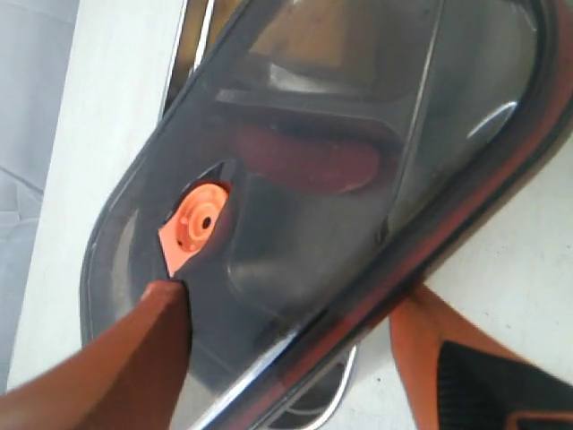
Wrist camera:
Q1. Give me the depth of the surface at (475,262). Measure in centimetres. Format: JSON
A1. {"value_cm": 18}

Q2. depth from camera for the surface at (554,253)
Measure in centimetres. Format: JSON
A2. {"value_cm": 17}

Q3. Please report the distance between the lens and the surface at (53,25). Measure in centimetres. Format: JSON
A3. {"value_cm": 54}

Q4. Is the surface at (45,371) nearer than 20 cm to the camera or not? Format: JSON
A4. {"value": false}

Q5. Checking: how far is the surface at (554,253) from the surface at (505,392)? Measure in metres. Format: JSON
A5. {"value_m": 0.12}

